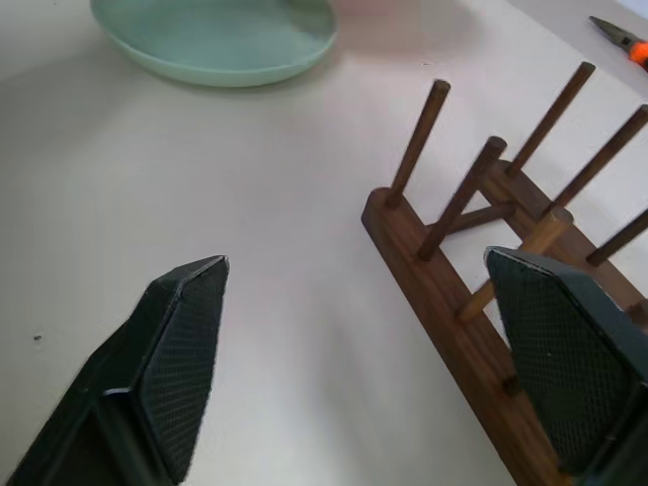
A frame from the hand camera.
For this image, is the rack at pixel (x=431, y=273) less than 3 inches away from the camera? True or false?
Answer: false
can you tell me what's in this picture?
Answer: a robot gripper's two dark textured fingers are over a white surface with a brown wooden rack with pegs, a pale green dish, and pliers with an orange part near the corner.
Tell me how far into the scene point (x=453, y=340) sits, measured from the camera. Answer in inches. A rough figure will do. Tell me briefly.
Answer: 7 inches, roughly.
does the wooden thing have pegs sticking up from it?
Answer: yes, it has several wooden pegs sticking up.
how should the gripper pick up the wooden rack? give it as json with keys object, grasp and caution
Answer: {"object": "wooden rack", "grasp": "close the fingers across one of the long base rails", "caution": "avoid bumping or pulling on the pegs"}
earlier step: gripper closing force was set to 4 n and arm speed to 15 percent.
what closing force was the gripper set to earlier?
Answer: the gripper closing force was set to 4 n.
